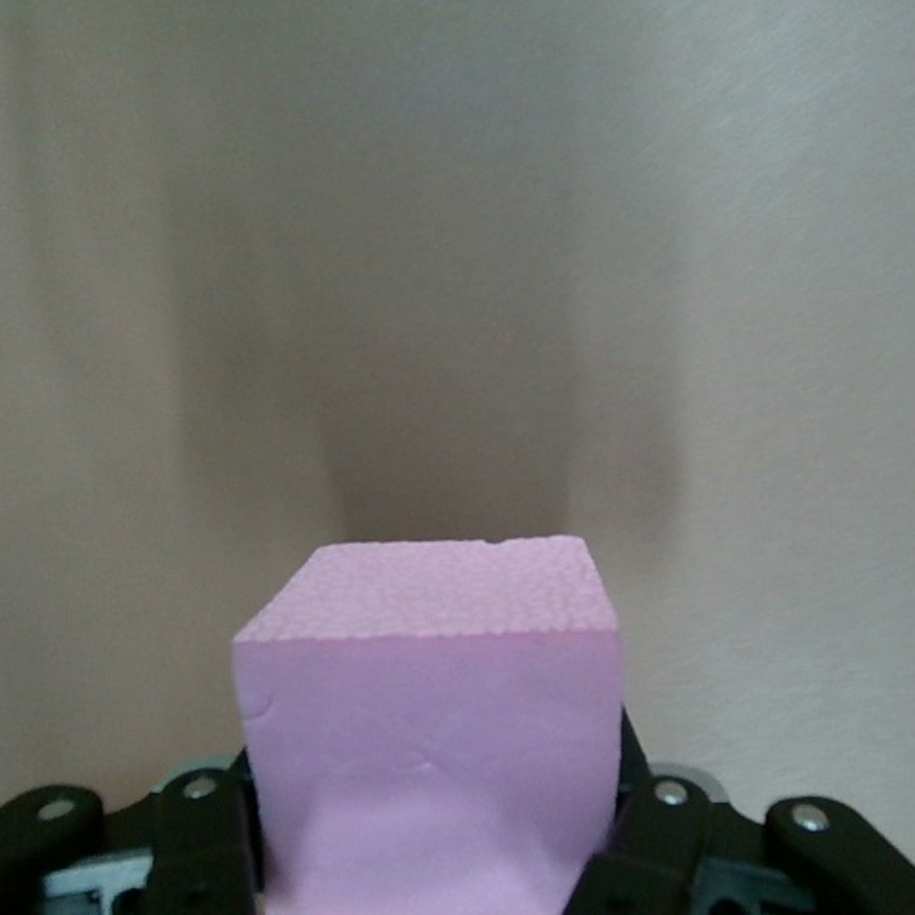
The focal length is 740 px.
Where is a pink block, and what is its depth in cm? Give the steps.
Pixel: (429, 687)
Endpoints: (246, 736), (617, 723)
Apparent size = √((617 - 246)² + (736 - 723)²) = 371 px
Physical size ≈ 5.6 cm
Distance from the camera = focal length × physical size / apparent size = 740 × 5.6 / 371 = 11.2 cm
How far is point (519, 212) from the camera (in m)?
0.208
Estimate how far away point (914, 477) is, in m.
0.196
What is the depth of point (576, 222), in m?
0.206
